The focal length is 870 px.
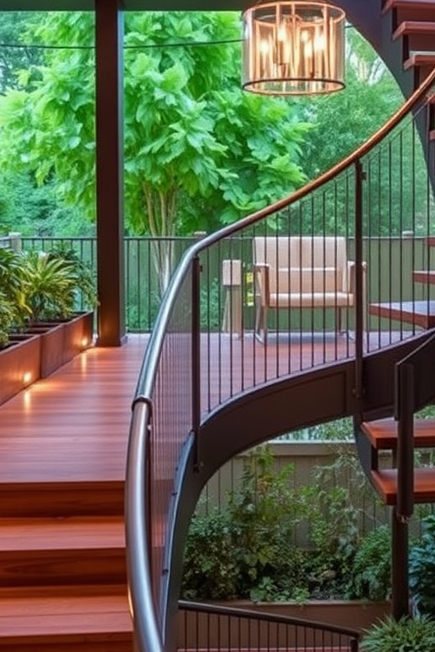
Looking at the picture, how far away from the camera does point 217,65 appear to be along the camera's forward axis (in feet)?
36.3

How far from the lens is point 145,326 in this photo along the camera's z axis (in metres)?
8.38

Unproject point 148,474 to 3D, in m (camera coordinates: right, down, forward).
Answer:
(-0.17, 0.36, 2.14)

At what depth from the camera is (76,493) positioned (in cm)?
333

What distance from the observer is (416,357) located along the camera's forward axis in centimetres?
385

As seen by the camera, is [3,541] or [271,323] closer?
[3,541]

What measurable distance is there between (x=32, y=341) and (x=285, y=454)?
3680 millimetres

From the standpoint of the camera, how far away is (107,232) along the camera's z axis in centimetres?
652

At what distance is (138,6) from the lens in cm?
644

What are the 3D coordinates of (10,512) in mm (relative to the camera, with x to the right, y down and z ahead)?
(-790, 712, 3356)

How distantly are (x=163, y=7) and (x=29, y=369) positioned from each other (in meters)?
2.87

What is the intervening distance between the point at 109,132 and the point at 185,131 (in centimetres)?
377

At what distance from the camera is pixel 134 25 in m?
10.7

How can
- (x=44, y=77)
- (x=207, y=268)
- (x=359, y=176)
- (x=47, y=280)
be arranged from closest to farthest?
(x=359, y=176), (x=207, y=268), (x=47, y=280), (x=44, y=77)

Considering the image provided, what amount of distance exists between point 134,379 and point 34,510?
2.20 metres

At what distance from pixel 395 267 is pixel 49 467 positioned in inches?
201

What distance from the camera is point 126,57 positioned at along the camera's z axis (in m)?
10.6

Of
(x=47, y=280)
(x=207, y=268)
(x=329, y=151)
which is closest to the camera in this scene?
(x=207, y=268)

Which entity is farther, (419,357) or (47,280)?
(47,280)

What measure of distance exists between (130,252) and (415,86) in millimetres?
4038

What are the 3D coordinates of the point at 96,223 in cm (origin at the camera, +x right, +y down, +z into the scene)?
(-88, -75, 638)

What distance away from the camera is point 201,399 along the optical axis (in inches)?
161

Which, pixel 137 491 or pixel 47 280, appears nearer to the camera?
pixel 137 491
